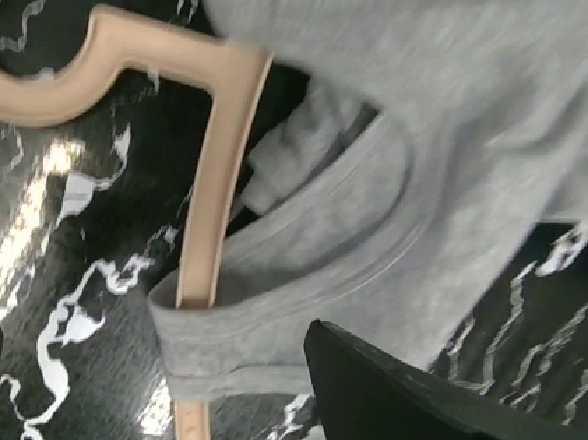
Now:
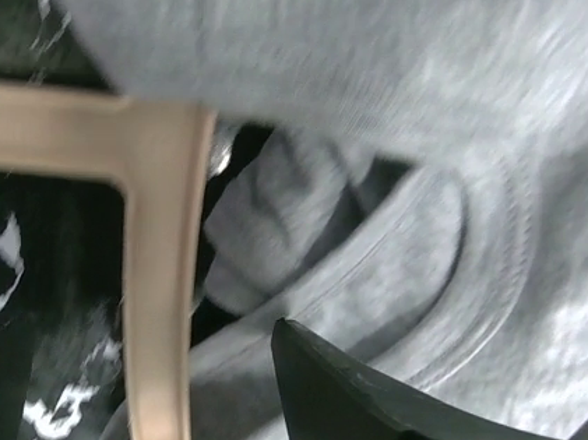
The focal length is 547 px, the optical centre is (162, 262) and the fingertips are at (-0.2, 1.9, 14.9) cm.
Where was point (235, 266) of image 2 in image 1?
[264, 178]
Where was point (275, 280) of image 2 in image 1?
[288, 190]
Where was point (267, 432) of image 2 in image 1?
[267, 295]
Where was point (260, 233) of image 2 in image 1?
[283, 157]
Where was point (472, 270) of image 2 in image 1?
[410, 196]
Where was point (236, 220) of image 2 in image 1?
[270, 149]
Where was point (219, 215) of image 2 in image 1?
[260, 148]
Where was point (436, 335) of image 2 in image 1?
[385, 238]
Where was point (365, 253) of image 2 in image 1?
[345, 175]
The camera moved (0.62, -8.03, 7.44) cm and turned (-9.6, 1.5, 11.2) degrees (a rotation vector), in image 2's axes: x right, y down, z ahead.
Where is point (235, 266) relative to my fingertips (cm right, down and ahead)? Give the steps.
Same point in image 1: (264, 178)
Lens distortion: small
Corrected for the turn = (264, 178) rotated by (9.6, -1.5, -11.2) degrees = (225, 64)
Shift in y = 64 − 266 = -202 px
Pixels from centre = 64 − 262 = -198 px
Depth = (focal length × move down − pixels from centre × move ahead) ÷ shift = (547 × (-8.03) − (-198) × 7.44) ÷ (-202) = (-4392.41 − (-1473.12)) ÷ (-202) = -2919.29 ÷ (-202) = 14.5 cm
Right of the camera = (x − centre x) × depth ÷ focal length = (235 − 162) × 14.5 ÷ 547 = 1.9 cm
Down from the camera = (y − centre y) × depth ÷ focal length = (266 − 262) × 14.5 ÷ 547 = 0.1 cm
From the fingertips = (right, down, depth) − fingertips = (1.9, 0.1, 14.5) − (-0.2, 1.9, 14.9) = (2.1, -1.8, -0.4) cm
Between the fingers? maybe
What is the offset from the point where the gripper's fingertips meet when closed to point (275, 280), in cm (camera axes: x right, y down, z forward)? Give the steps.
Same point in image 1: (288, 190)
Lens distortion: small
Corrected for the turn = (288, 190) rotated by (9.6, -1.5, -11.2) degrees = (252, 72)
Shift in y = 72 − 280 = -208 px
Pixels from centre = 72 − 262 = -190 px
Depth = (focal length × move down − pixels from centre × move ahead) ÷ shift = (547 × (-8.03) − (-190) × 7.44) ÷ (-208) = (-4392.41 − (-1413.6)) ÷ (-208) = -2978.81 ÷ (-208) = 14.3 cm
Right of the camera = (x − centre x) × depth ÷ focal length = (275 − 162) × 14.3 ÷ 547 = 3.0 cm
Down from the camera = (y − centre y) × depth ÷ focal length = (280 − 262) × 14.3 ÷ 547 = 0.5 cm
From the fingertips = (right, down, depth) − fingertips = (3.0, 0.5, 14.3) − (-0.2, 1.9, 14.9) = (3.2, -1.4, -0.6) cm
Between the fingers? maybe
